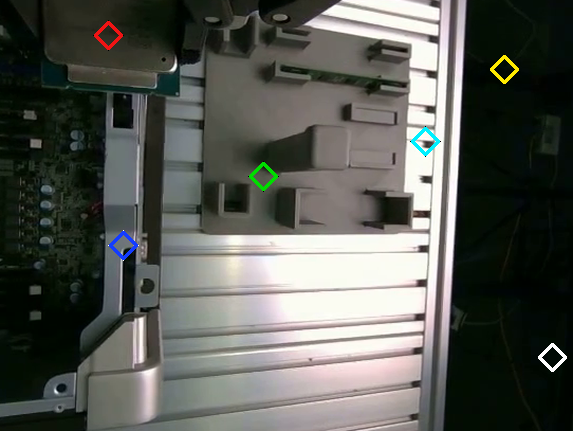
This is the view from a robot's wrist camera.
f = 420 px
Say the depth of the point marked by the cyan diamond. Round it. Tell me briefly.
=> 43 cm.
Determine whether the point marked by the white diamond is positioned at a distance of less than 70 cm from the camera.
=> No
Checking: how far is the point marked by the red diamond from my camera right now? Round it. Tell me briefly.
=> Its depth is about 15 cm.
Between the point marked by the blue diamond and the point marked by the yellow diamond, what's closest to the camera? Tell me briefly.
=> The point marked by the blue diamond, I think.
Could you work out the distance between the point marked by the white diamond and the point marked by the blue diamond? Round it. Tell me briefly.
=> About 181 cm, straight-line.
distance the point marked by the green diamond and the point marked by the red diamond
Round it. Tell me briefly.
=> Roughly 23 cm in a straight line.
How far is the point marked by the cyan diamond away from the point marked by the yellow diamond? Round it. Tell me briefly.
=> Approximately 128 cm.
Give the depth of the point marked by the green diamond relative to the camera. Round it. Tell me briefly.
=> 37 cm or so.
